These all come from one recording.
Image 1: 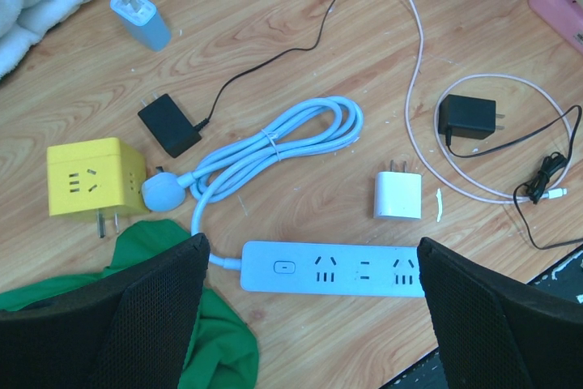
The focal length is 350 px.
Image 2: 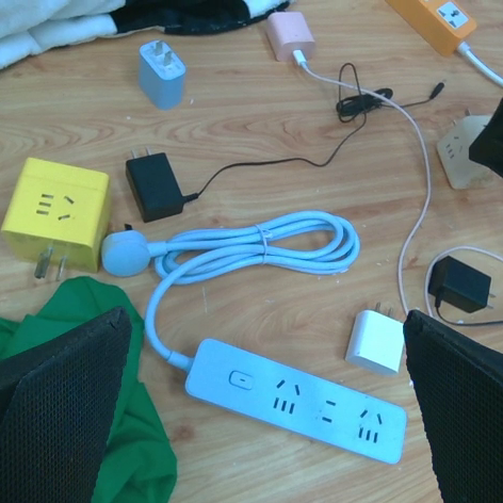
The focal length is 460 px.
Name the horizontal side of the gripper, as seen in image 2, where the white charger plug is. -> right
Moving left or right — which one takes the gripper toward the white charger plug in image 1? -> right
